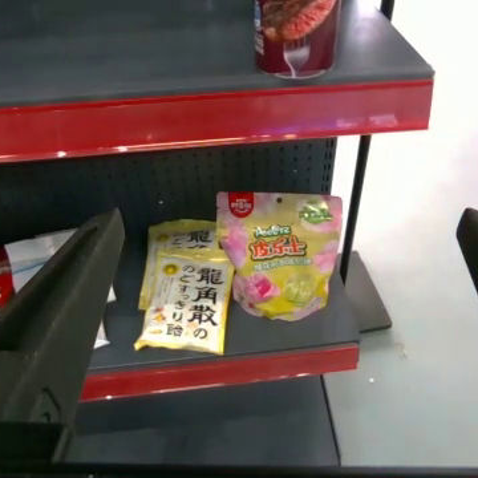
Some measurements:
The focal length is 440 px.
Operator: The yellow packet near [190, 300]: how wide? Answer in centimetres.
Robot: 12.0 cm
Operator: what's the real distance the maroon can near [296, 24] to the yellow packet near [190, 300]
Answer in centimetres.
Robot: 47.1 cm
